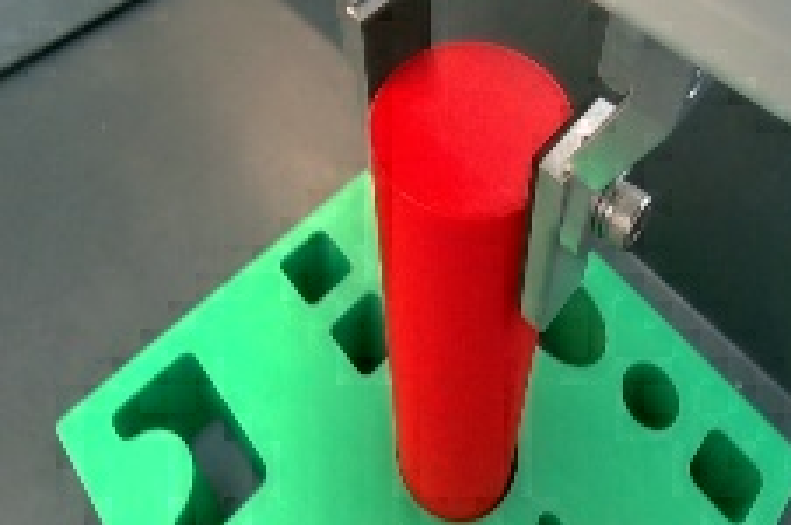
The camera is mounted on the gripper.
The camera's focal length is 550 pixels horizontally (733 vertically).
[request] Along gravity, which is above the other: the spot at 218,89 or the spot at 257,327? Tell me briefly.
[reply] The spot at 257,327 is higher.
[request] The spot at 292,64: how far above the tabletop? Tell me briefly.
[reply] It's 0.0 centimeters up.
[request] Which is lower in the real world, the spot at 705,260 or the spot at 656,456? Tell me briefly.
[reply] The spot at 705,260 is lower.
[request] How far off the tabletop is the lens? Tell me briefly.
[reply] It's 26.6 centimeters up.
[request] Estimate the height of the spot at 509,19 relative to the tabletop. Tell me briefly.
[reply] Its height is 5.9 centimeters.
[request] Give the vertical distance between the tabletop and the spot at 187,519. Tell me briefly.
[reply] It's 4.4 centimeters up.
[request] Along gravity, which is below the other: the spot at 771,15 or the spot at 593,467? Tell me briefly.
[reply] The spot at 593,467 is lower.
